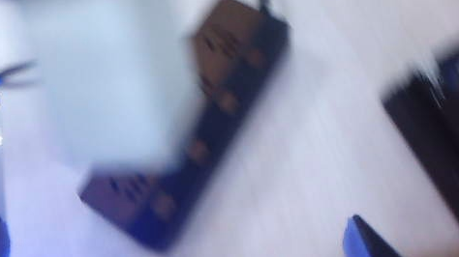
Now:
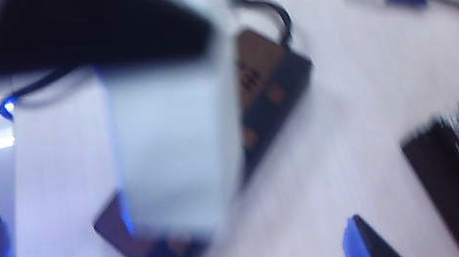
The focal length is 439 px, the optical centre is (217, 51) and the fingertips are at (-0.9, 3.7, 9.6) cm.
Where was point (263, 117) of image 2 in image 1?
[242, 80]
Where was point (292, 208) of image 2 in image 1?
[276, 168]
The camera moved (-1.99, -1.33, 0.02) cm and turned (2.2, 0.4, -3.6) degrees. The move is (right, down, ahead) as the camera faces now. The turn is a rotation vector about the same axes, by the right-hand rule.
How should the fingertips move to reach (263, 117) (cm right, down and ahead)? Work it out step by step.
In image 1: (242, 80)
Lens distortion: small
With the camera's turn undone = (242, 80) rotated by (-2.2, -0.4, 3.6) degrees = (237, 98)
Disparity in x = 237 - 263 = -26 px
Pixels from centre = 237 - 217 = 20 px
Depth = (focal length * move right - pixels from centre * move ahead) / disparity = (439 * (-1.99) - 20 * 0.02) / (-26) = (-873.61 - 0.4) / (-26) = -874.01 / (-26) = 33.6 cm
Right of the camera = (x - centre x) * depth / focal length = (263 - 217) * 33.6 / 439 = 3.5 cm
Down from the camera = (y - centre y) * depth / focal length = (117 - 51) * 33.6 / 439 = 5.1 cm
From the fingertips = (right, down, depth) - fingertips = (3.5, 5.1, 33.6) - (-0.9, 3.7, 9.6) = (4.4, 1.4, 24.0) cm
If I closed now, would that point be between the fingertips? no
